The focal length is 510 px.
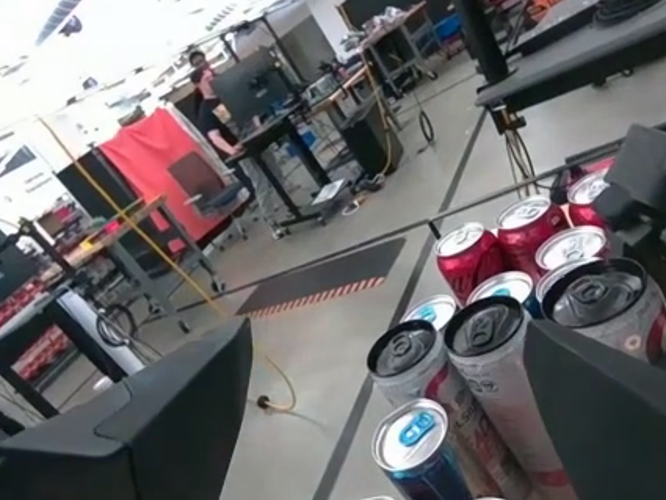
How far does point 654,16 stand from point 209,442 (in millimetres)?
988

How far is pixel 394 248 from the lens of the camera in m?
3.200

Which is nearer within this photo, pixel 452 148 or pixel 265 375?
pixel 265 375

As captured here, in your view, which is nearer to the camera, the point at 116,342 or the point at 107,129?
the point at 116,342

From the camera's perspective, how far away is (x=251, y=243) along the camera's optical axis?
518.4 centimetres

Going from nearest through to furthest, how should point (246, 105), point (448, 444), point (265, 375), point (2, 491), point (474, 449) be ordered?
point (2, 491)
point (448, 444)
point (474, 449)
point (265, 375)
point (246, 105)

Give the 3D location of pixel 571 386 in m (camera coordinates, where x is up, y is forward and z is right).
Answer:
(-0.023, 0.086, 0.041)

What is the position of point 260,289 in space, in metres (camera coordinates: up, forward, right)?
(-0.304, 3.968, -0.559)

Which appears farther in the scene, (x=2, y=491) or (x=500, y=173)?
(x=500, y=173)

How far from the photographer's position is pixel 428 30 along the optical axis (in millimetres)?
5686

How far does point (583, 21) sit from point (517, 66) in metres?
0.143

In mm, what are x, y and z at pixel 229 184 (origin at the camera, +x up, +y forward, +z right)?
(682, 5278, -1067)

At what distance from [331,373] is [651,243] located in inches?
87.58

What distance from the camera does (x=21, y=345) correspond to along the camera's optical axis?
111.08 inches

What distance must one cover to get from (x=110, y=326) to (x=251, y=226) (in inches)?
100.34

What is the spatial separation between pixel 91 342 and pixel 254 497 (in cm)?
172.9

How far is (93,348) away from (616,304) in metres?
3.414

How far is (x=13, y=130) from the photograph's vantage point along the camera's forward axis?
456.8 cm

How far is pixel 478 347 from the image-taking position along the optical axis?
1.011 feet

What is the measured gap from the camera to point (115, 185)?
4804mm

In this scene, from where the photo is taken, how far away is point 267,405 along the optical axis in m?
2.528

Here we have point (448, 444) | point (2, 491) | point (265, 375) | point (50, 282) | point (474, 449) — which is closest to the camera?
point (2, 491)

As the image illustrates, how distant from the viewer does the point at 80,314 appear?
10.365ft
